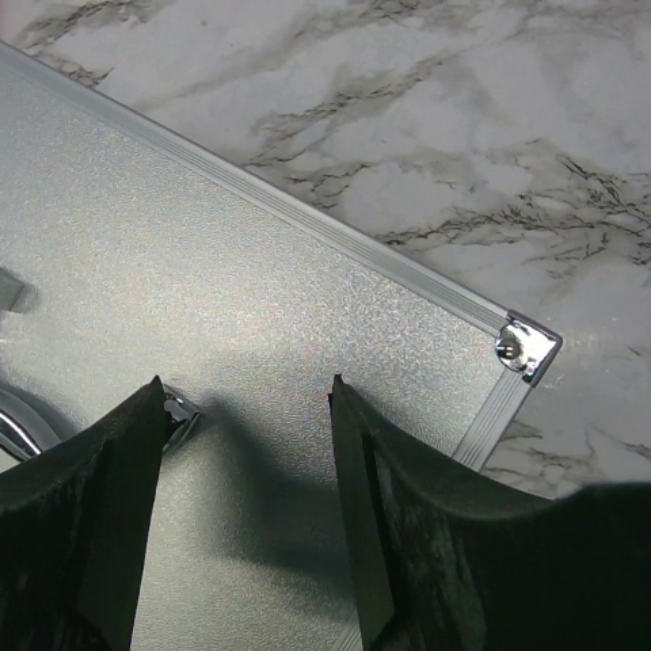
left/right shift for the small chrome latch near (x=528, y=346) = right by 7.2 centimetres
left/right shift for the handle near (x=3, y=417) = left by 8.0 centimetres
the handle near (x=3, y=417) distance along gripper axis = 0.8 centimetres
